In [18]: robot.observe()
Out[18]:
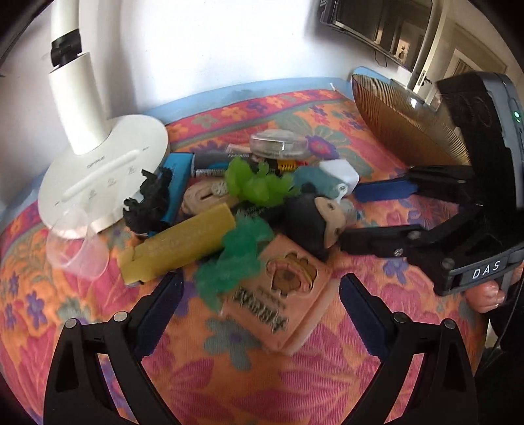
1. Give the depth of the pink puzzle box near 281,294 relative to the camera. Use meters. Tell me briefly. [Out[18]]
Somewhere near 0.095 m.
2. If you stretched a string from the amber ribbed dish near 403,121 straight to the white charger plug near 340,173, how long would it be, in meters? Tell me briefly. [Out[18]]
Straight line: 0.112 m.
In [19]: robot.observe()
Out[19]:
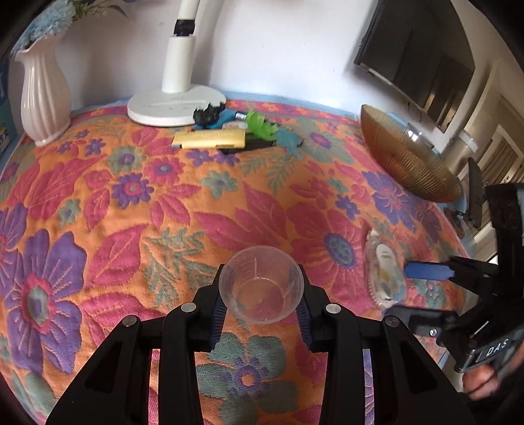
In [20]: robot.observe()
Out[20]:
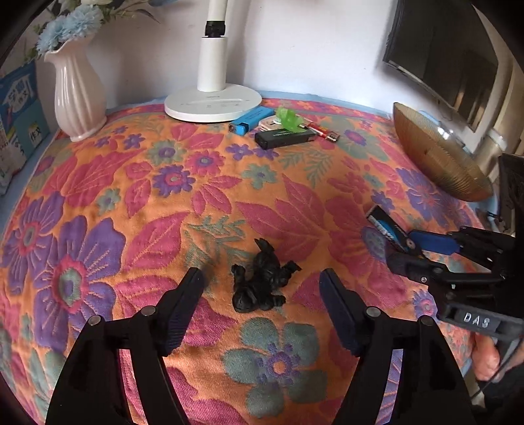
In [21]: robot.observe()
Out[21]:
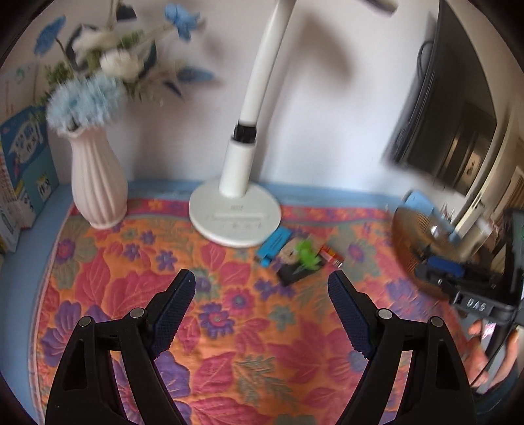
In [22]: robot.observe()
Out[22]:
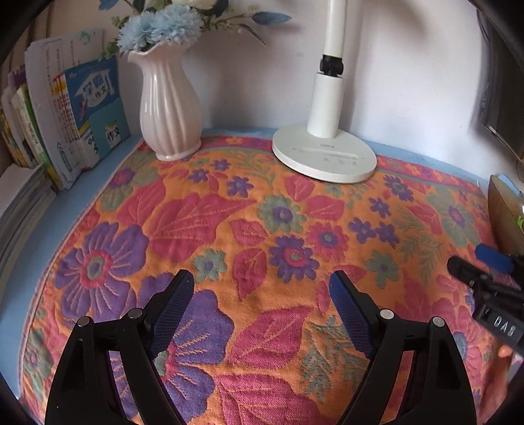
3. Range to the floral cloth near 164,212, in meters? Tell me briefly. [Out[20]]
0.142 m from the camera.
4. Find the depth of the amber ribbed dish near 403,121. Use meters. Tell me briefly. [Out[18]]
The depth is 0.153 m.
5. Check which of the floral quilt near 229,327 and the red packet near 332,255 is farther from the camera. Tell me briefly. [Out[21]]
The red packet is further.
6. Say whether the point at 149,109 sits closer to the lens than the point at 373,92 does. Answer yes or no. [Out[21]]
Yes.
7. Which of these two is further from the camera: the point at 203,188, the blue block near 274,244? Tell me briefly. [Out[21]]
It would be the point at 203,188.
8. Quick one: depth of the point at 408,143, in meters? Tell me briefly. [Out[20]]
Roughly 0.237 m.
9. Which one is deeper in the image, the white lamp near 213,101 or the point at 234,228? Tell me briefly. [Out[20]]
That would be the white lamp near 213,101.
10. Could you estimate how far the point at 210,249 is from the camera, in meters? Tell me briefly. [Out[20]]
It's roughly 0.130 m from the lens.
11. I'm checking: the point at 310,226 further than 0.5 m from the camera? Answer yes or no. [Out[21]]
No.
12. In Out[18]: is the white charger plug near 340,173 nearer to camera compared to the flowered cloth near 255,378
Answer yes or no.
No.
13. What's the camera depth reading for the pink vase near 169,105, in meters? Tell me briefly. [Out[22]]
The depth is 0.198 m.
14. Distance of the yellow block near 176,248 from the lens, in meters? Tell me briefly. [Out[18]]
That's 0.101 m.
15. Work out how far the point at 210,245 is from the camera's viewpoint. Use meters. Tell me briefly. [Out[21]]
Somewhere near 0.276 m.
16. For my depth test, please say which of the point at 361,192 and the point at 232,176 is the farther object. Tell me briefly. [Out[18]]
The point at 361,192, I'd say.
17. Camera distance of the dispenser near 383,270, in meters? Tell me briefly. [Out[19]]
Looks like 0.139 m.
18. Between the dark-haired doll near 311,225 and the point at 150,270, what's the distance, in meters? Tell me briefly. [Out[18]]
0.094 m or so.
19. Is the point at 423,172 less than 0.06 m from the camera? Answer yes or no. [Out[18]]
No.
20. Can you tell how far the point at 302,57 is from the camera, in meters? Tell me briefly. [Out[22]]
Roughly 0.254 m from the viewpoint.
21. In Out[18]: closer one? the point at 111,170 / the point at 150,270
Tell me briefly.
The point at 150,270 is closer.
